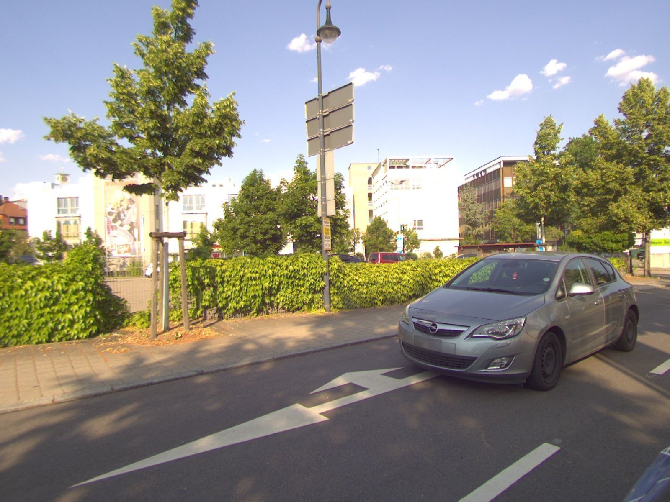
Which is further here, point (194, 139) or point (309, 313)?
point (309, 313)

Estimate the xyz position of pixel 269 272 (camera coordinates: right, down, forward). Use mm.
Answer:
(-1324, 413, 8423)

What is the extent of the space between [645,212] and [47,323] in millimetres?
22470

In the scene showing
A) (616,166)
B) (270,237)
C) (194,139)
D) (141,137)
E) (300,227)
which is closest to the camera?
(194,139)

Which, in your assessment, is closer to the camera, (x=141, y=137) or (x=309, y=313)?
(x=141, y=137)

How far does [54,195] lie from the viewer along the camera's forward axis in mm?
62105

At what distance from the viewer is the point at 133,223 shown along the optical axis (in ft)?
197

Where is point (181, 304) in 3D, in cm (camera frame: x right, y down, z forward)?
(-301, 101, 823)

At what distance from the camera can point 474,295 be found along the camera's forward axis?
4.94m

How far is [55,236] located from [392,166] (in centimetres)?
5497

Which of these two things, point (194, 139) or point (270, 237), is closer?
point (194, 139)

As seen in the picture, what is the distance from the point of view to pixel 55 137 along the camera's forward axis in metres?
5.31

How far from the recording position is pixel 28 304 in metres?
6.01

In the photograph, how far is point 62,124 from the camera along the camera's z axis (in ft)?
17.1

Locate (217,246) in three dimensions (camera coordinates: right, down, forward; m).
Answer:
(-10.88, -0.38, 38.72)

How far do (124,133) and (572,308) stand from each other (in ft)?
22.8

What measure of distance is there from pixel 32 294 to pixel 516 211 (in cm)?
1436

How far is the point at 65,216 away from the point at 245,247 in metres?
50.4

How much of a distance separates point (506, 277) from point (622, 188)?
19.1 metres

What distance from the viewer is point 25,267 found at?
6.24 meters

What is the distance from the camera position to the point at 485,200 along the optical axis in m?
75.1

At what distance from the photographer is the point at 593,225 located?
21.8 metres

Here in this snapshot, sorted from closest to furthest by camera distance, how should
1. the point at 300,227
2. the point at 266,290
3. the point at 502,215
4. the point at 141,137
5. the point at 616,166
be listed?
the point at 141,137 → the point at 266,290 → the point at 300,227 → the point at 616,166 → the point at 502,215
